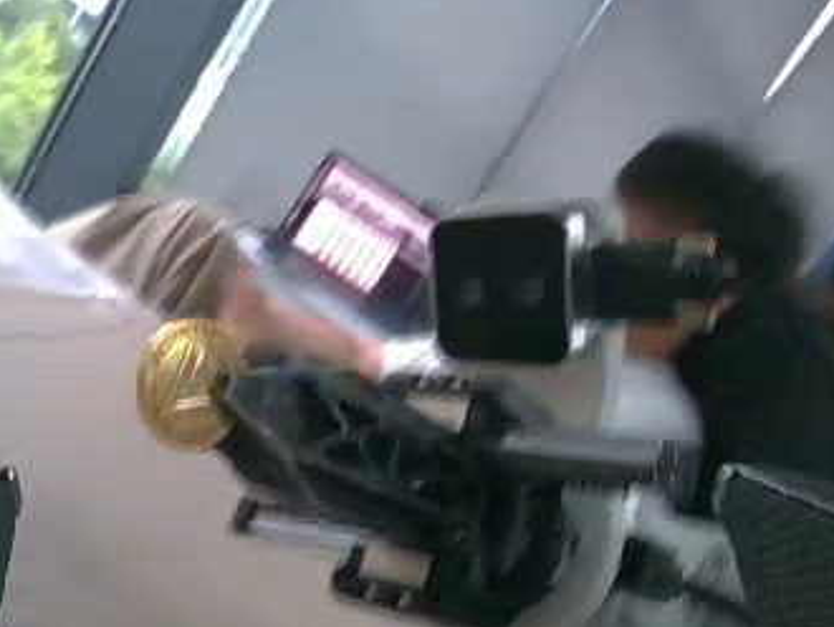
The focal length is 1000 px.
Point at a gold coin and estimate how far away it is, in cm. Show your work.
Location: (190, 357)
Opposite edges: (175, 449), (198, 320)
Size in pixels = √((198 - 175)² + (449 - 320)²) = 131 px
Actual size ≈ 2.6 cm
Distance from the camera = focal length · actual size / size in pixels = 1000 · 2.6 / 131 = 19.8 cm
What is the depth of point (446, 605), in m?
0.234
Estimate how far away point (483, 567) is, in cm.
23.3
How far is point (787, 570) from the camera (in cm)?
9.0
